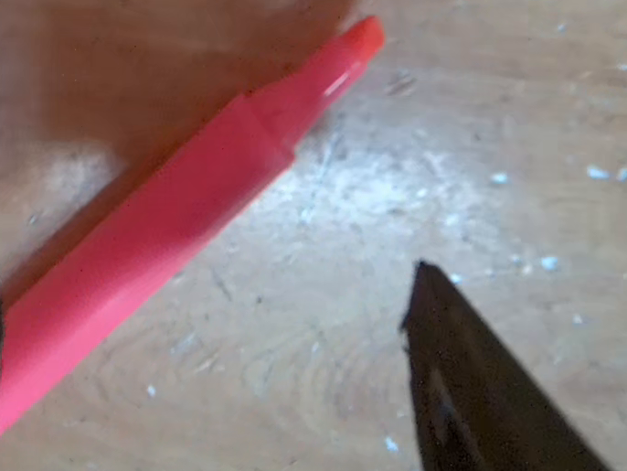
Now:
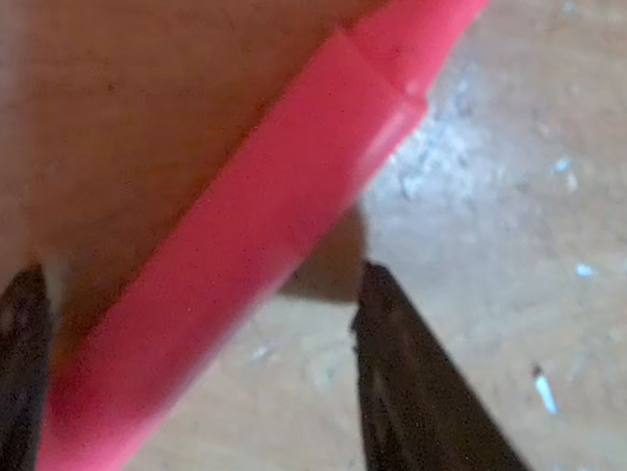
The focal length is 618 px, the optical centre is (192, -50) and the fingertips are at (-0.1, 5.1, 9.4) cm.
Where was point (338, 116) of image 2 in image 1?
[230, 163]
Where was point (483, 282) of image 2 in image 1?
[377, 292]
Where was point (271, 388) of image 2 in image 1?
[219, 395]
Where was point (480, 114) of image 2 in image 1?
[352, 157]
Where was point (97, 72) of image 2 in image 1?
[61, 144]
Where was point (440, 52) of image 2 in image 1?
[312, 115]
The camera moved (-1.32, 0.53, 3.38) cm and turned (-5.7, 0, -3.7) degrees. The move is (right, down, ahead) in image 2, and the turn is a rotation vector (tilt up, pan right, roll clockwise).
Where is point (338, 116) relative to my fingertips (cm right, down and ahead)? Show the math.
Match in image 1: (230, 163)
Lens distortion: small
With the camera's turn undone = (230, 163) rotated by (5.7, 0, 3.7) degrees = (217, 98)
Shift in x = 217 - 338 = -121 px
Pixels from centre = 217 - 192 = 25 px
Depth = (focal length · move right - pixels from centre · move ahead) / shift = (618 · (-1.32) - 25 · 3.38) / (-121) = (-815.76 - 84.5) / (-121) = -900.26 / (-121) = 7.4 cm
Right of the camera = (x - centre x) · depth / focal length = (338 - 192) · 7.4 / 618 = 1.7 cm
Down from the camera = (y - centre y) · depth / focal length = (116 - (-50)) · 7.4 / 618 = 2.0 cm
Offset = (right, down, depth) - fingertips = (1.7, 2.0, 7.4) - (-0.1, 5.1, 9.4) = (1.8, -3.1, -2.0) cm
If I closed now, would that point be between the fingertips? no
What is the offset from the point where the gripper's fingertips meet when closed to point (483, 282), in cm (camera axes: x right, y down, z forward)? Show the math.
Match in image 1: (377, 292)
Lens distortion: small
With the camera's turn undone = (377, 292) rotated by (5.7, 0, 3.7) degrees = (349, 226)
Shift in x = 349 - 483 = -134 px
Pixels from centre = 349 - 192 = 157 px
Depth = (focal length · move right - pixels from centre · move ahead) / shift = (618 · (-1.32) - 157 · 3.38) / (-134) = (-815.76 - 530.66) / (-134) = -1346.42 / (-134) = 10.0 cm
Right of the camera ≈ 4.8 cm
Down from the camera ≈ 5.0 cm
Offset = (right, down, depth) - fingertips = (4.8, 5.0, 10.0) - (-0.1, 5.1, 9.4) = (4.9, -0.1, 0.6) cm
If I closed now, would that point be between the fingertips? maybe
